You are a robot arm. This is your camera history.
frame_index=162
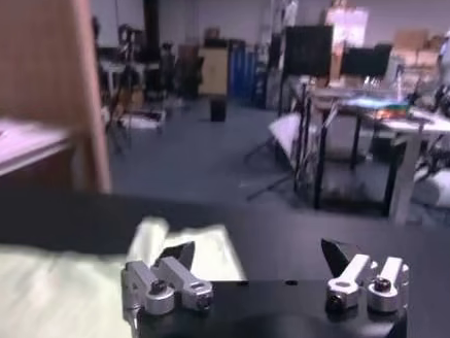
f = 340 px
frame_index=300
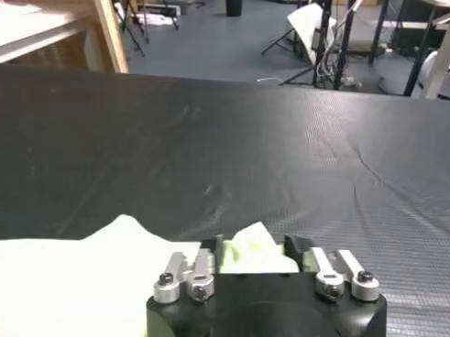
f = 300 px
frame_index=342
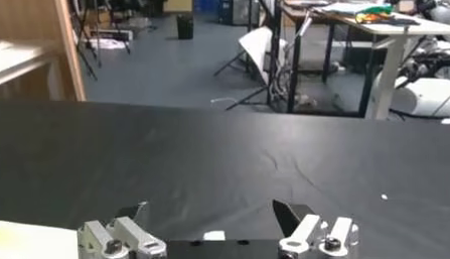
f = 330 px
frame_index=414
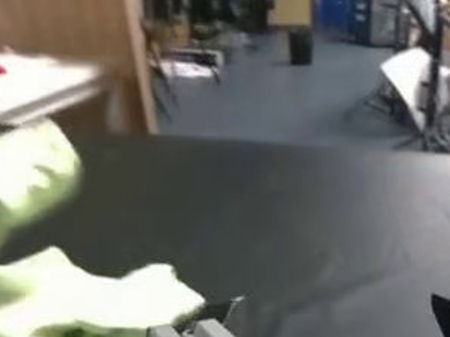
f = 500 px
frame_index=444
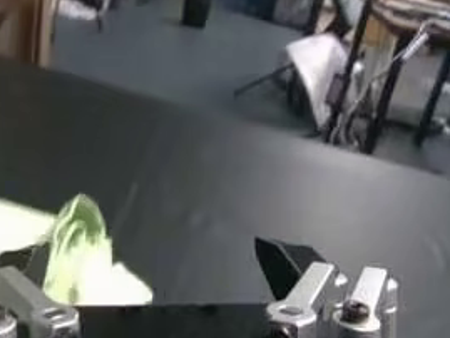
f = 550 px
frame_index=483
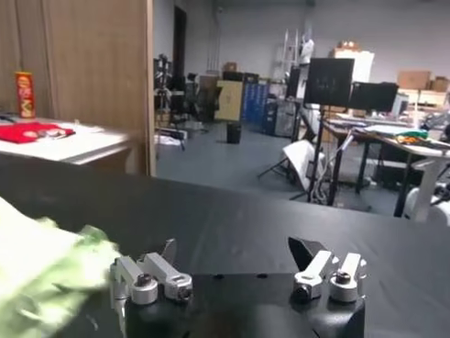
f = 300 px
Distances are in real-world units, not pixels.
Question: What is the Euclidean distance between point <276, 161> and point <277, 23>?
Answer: Around 13.9 feet.

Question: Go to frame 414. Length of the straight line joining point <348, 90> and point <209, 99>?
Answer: Roughly 3.8 feet in a straight line.

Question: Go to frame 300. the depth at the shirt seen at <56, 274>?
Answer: 0.7 feet, roughly.

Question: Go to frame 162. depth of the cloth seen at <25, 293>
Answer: Somewhere near 1.4 feet.

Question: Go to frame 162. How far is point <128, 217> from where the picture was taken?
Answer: Point <128, 217> sits about 2.0 feet away.

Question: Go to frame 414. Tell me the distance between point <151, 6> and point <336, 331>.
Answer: approx 16.9 feet

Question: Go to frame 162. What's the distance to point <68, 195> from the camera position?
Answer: It's about 2.2 feet away.

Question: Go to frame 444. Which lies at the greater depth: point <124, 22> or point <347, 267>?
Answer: Point <124, 22>.

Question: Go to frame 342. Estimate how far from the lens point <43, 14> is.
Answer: Roughly 4.5 feet.

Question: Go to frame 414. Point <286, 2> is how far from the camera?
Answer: That's 23.1 feet.

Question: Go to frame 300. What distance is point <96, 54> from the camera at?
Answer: I'd say 3.7 feet.

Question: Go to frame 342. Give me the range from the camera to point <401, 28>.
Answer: Close to 4.5 feet.

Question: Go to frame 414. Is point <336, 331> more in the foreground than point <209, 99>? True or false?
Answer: true

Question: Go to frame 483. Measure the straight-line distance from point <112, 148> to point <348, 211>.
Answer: 2.8 feet or so.

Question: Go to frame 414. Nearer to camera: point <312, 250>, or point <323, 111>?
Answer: It looks like point <312, 250> is nearer.

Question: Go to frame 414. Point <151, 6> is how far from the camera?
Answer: Roughly 16.8 feet.

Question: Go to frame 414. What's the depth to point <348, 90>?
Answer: Around 13.4 feet.

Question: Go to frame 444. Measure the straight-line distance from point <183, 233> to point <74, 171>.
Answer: That's roughly 0.3 feet.

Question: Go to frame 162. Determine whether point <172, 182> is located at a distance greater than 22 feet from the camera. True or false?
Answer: false

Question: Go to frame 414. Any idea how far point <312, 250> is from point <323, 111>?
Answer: That's roughly 10.7 feet.

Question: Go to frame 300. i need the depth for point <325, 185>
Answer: 0.9 feet, roughly.

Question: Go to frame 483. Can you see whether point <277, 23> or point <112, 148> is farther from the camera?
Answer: The farther one is point <277, 23>.

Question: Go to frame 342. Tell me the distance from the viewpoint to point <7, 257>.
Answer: Somewhere near 0.9 feet.

